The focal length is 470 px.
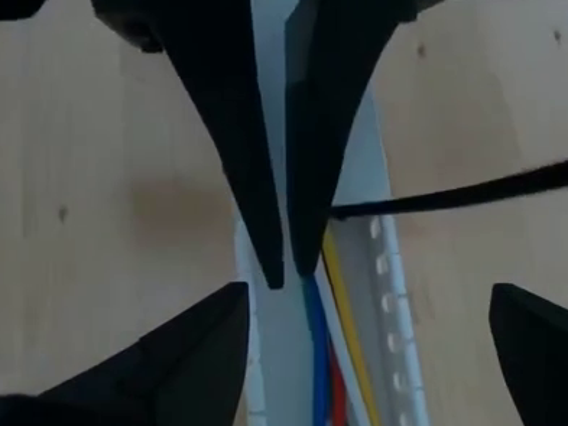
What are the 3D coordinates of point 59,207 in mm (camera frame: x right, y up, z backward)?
(-90, 2, -198)

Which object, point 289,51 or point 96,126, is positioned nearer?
point 289,51

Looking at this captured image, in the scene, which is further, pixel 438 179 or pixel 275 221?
pixel 438 179

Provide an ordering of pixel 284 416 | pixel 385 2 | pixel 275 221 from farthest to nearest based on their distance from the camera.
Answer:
1. pixel 284 416
2. pixel 275 221
3. pixel 385 2

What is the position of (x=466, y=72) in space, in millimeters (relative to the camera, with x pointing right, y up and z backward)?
(86, 66, -216)

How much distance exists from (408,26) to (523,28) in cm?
5.8

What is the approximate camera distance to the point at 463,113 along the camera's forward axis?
21.0cm

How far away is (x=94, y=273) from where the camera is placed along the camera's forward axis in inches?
7.48

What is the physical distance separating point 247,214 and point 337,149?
0.089 ft

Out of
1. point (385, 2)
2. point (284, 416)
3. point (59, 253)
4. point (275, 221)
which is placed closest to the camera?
point (385, 2)

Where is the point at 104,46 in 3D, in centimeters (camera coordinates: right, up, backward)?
(-8.0, 7.5, -22.0)

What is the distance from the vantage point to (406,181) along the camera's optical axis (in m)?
0.200

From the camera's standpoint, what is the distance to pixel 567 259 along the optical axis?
190 mm

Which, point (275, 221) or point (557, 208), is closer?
point (275, 221)

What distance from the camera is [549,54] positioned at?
0.219 meters

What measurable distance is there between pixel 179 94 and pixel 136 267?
78 millimetres

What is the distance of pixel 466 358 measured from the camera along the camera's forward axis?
0.179m

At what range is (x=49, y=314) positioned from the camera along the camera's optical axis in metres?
0.186

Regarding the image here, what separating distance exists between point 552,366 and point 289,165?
0.072 meters

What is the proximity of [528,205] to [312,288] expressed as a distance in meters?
0.101

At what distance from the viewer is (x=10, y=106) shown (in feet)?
0.693

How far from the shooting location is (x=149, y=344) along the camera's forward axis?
0.075 m

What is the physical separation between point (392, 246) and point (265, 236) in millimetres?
80
